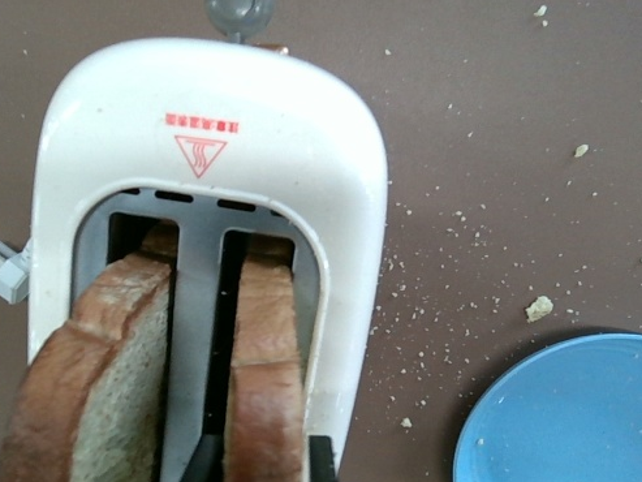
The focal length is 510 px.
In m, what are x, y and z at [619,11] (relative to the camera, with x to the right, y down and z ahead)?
(0.174, -0.134, 0.310)

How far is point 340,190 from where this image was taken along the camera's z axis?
17.1 centimetres

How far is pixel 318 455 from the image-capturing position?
5.57 inches

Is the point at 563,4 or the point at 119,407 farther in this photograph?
the point at 563,4

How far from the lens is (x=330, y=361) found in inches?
7.17

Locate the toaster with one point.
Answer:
(215, 100)

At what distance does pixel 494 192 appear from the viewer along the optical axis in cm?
33.1

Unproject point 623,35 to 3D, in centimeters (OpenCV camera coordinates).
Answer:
(17.8, -12.1, 31.3)

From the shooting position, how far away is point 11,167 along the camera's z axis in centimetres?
32.5

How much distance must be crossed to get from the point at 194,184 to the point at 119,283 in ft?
0.134

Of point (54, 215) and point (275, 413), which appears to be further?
point (54, 215)

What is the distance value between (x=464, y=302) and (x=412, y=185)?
3.46 inches

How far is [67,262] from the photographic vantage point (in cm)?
17.4

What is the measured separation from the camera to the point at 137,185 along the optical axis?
0.169 metres

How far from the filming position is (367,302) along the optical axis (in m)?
0.186

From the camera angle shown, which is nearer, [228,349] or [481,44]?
[228,349]

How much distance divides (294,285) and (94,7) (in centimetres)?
24.1

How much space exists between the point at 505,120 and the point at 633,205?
101mm
